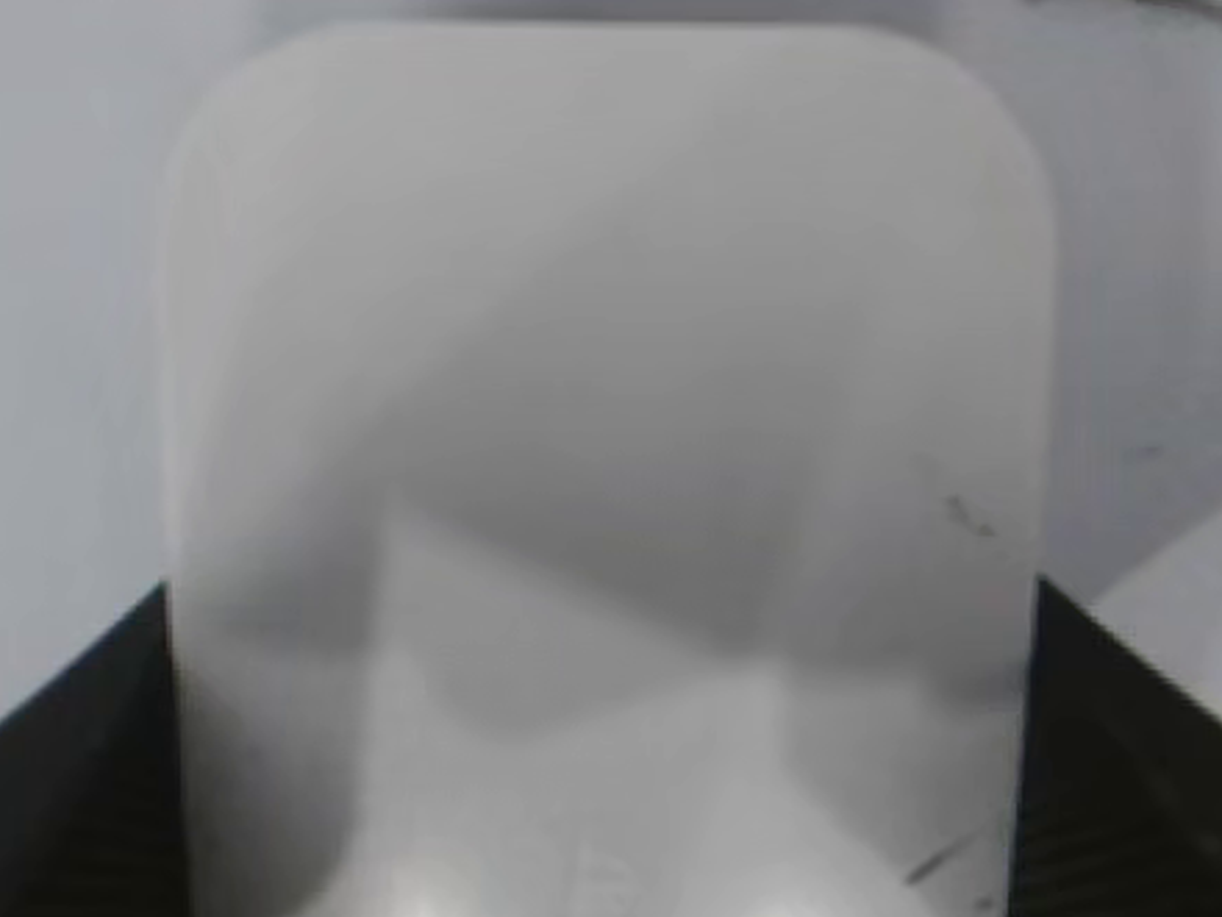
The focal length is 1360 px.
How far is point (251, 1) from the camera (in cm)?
11.5
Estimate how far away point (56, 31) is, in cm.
11.7
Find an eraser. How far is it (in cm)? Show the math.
Pixel: (604, 543)
Endpoints: (170, 546), (1037, 546)
Span in pixels = 1037 - 170 = 867 px
Actual span ≈ 6.0 cm
Depth = focal length · actual span / span in pixels = 1360 · 6.0 / 867 = 9.4 cm
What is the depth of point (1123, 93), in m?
0.11
